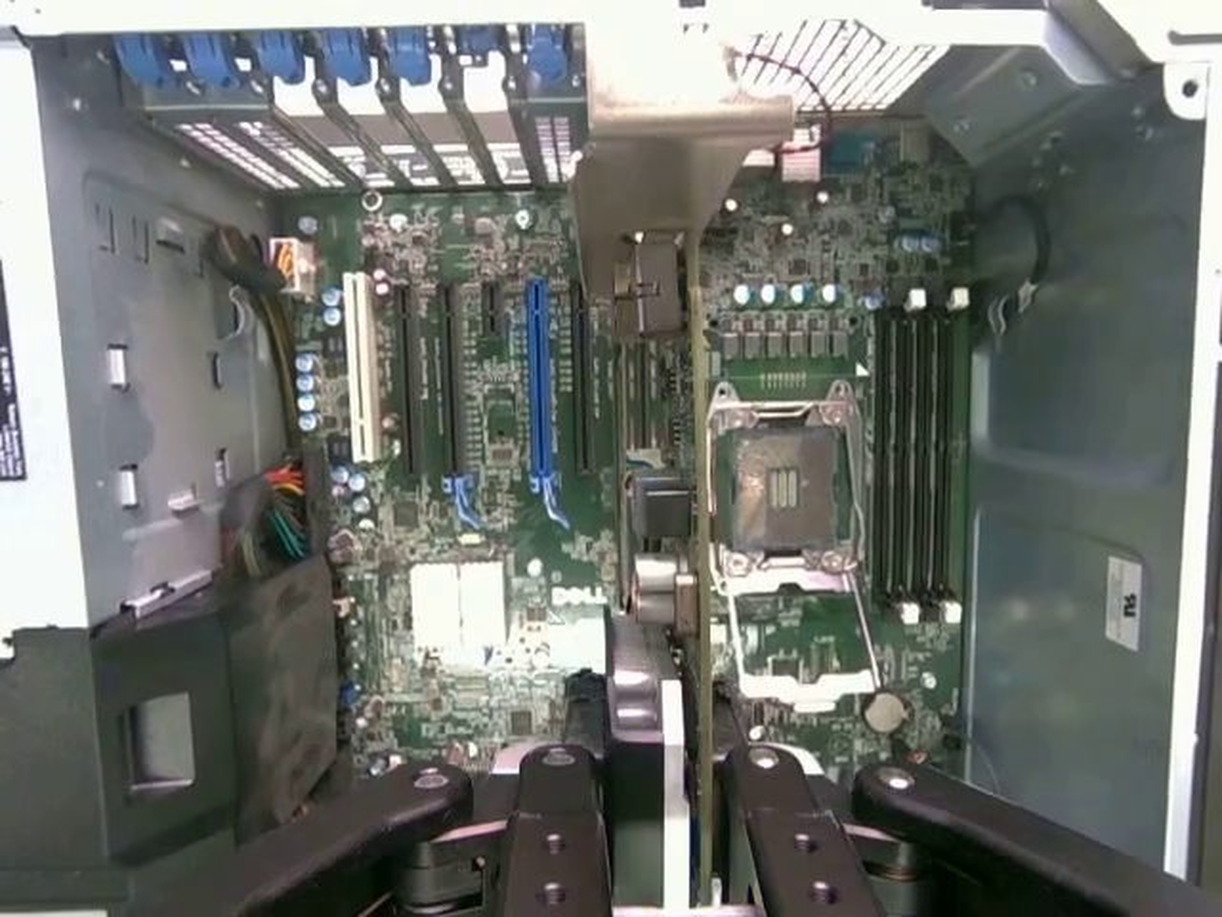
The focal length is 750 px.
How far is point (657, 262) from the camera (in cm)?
12.0
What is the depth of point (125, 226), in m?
0.24
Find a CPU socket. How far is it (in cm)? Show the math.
Pixel: (787, 459)
Opposite edges: (783, 403), (786, 584)
Span in the image = sqrt((786 - 783)^2 + (584 - 403)^2) = 181 px
Actual span: about 8.6 cm
Distance from the camera = focal length * actual span / span in the image = 750 * 8.6 / 181 = 35.6 cm
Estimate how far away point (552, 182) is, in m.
0.34
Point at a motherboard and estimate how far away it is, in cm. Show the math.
Pixel: (485, 411)
Opposite edges: (330, 487), (965, 445)
Span in the image = sqrt((965 - 330)^2 + (487 - 445)^2) = 636 px
Actual span: about 30.4 cm
Distance from the camera = focal length * actual span / span in the image = 750 * 30.4 / 636 = 35.8 cm
